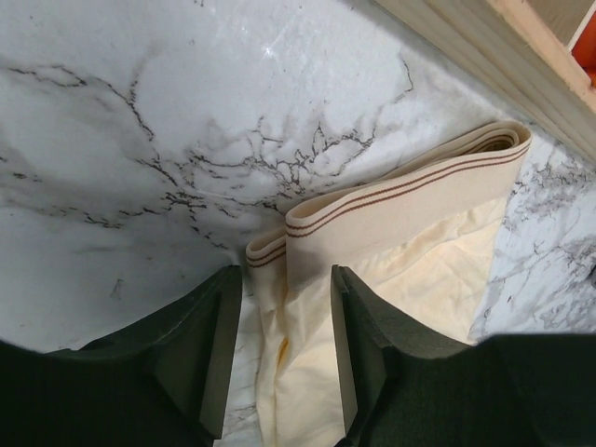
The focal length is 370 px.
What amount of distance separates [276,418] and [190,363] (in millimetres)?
159

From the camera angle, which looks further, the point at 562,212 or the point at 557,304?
the point at 557,304

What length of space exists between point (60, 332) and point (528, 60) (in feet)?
0.593

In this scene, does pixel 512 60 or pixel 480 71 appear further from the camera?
pixel 480 71

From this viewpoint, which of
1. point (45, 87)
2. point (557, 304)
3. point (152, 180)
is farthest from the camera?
point (557, 304)

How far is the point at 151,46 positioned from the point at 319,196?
0.084m

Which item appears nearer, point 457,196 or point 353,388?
point 353,388

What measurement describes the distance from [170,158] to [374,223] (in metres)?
0.088

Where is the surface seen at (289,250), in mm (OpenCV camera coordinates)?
(-5, 9, 143)

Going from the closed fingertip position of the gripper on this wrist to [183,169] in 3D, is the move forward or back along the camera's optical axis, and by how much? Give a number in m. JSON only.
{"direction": "back", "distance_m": 0.029}

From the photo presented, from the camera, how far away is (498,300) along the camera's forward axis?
1.076 ft

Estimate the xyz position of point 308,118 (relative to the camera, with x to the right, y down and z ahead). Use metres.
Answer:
(0.003, -0.040, 0.135)

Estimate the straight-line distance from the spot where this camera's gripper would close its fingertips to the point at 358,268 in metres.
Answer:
0.049

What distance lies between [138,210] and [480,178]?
0.157 metres

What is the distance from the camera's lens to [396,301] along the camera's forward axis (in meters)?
0.215

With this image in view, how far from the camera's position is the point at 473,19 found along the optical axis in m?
0.102

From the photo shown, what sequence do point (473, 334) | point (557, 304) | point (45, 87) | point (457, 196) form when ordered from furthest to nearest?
point (557, 304)
point (473, 334)
point (457, 196)
point (45, 87)

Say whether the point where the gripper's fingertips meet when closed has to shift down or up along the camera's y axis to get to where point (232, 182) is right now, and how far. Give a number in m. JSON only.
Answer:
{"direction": "up", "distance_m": 0.035}

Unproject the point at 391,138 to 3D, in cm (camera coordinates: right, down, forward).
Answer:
(4.0, -4.0, 16.2)

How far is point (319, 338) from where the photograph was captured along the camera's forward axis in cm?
19.7

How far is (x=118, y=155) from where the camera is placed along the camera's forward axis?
0.353ft

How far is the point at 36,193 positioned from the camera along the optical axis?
10.1 cm

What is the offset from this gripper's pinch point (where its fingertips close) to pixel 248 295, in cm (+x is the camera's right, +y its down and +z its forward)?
(-1.7, 1.1, 1.4)

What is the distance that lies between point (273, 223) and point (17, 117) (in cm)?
8.8

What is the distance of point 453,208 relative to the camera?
186mm

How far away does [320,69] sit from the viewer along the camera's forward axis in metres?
0.128

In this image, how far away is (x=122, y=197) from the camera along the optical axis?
0.114m
